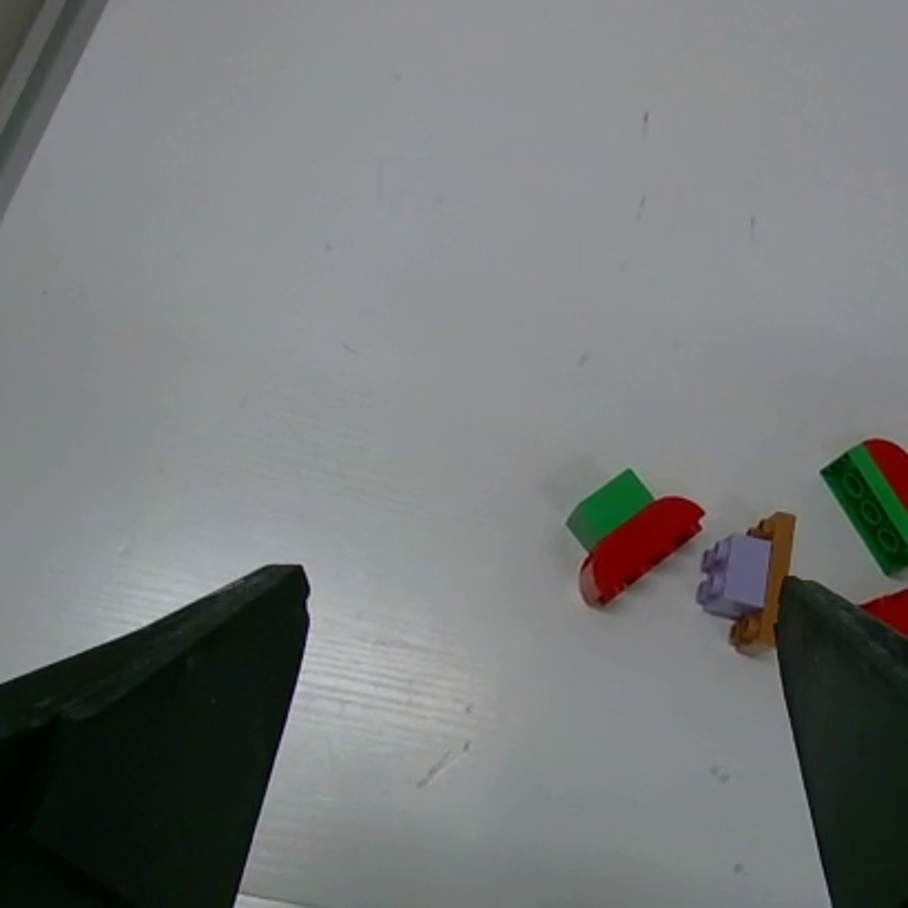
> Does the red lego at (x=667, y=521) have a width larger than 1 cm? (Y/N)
Y
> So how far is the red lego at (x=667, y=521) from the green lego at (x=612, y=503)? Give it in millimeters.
26 mm
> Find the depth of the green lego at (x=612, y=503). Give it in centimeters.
39.1 cm
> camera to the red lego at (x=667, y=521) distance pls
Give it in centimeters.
39.2 cm
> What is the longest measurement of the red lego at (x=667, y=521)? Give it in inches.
2.5 in
